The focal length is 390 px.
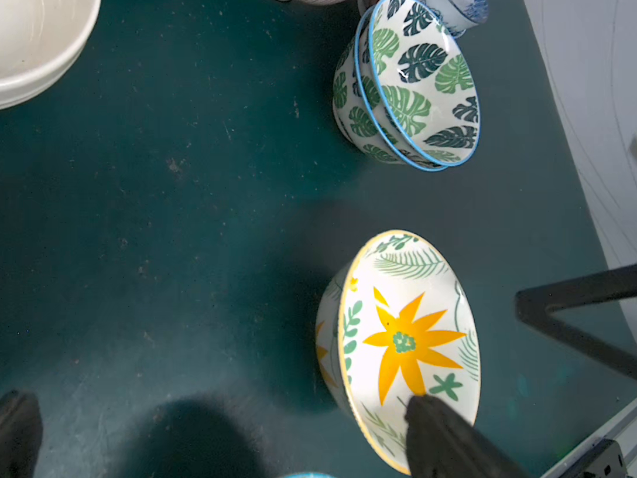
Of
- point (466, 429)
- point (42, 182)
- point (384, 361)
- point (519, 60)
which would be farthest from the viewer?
point (519, 60)

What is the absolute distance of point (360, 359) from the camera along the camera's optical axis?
27.8 centimetres

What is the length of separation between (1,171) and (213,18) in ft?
0.547

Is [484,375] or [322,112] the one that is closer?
[322,112]

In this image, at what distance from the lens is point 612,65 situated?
63.7cm

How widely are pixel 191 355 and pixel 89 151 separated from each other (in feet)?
0.377

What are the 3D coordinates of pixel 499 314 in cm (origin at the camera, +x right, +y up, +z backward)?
(15.6, -6.1, -41.7)

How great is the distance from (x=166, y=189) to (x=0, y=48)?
10.4 cm

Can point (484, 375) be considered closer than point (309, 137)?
No

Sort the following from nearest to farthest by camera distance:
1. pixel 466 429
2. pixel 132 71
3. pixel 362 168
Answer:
pixel 466 429 < pixel 132 71 < pixel 362 168

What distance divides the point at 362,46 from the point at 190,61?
0.372 ft

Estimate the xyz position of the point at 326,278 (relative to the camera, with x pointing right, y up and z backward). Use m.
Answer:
(0.002, -0.024, -0.282)

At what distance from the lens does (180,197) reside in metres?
0.213

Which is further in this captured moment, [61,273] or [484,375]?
[484,375]

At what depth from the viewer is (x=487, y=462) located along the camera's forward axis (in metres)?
0.085

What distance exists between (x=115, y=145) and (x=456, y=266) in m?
0.303

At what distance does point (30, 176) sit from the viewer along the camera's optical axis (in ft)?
0.526

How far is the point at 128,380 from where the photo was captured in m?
0.183

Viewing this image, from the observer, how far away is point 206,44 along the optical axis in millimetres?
241

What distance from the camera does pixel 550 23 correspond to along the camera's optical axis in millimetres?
667

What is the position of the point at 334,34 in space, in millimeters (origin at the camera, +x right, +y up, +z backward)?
(12, 163, -332)

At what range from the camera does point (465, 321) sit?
0.294m

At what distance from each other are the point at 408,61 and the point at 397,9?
0.045 m
